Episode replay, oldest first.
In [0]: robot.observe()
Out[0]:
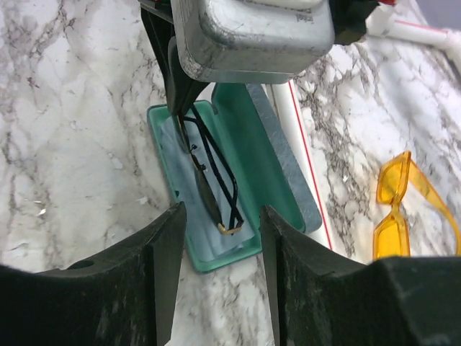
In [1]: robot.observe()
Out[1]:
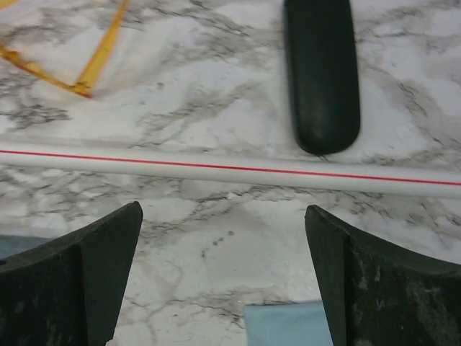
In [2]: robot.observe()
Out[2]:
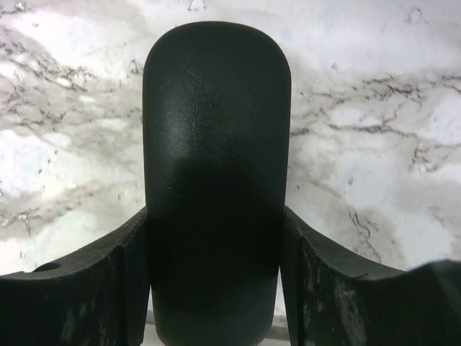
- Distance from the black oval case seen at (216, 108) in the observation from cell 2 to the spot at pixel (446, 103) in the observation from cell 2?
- Looks like 4.8 inches.
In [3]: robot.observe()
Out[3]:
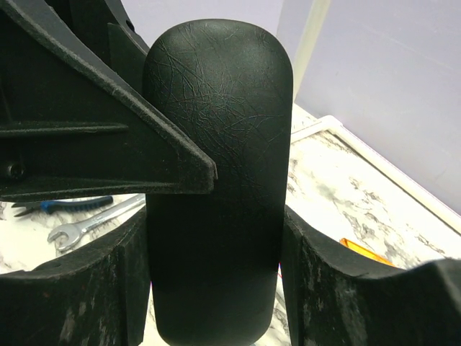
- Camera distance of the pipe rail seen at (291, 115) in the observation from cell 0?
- It's 11.9 inches away.
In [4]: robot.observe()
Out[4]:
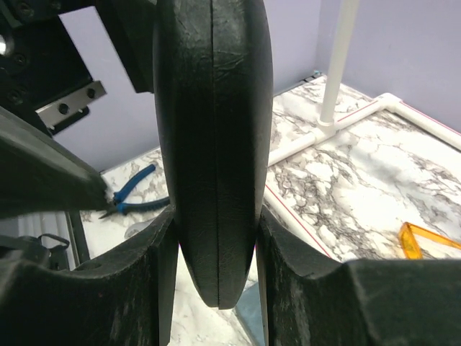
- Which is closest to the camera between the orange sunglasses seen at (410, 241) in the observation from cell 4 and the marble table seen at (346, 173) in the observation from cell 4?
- It looks like the orange sunglasses is nearer.
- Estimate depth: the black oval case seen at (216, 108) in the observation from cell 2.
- About 4.2 inches from the camera.
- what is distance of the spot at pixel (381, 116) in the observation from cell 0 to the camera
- Its depth is about 15.3 inches.
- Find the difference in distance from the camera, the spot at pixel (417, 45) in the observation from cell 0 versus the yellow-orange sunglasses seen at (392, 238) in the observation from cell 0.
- 8.7 inches more distance.
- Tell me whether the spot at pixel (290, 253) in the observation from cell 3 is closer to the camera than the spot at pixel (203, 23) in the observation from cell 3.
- Yep
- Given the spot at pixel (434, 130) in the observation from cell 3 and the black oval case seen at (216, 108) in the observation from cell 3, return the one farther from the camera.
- The spot at pixel (434, 130) in the observation from cell 3.
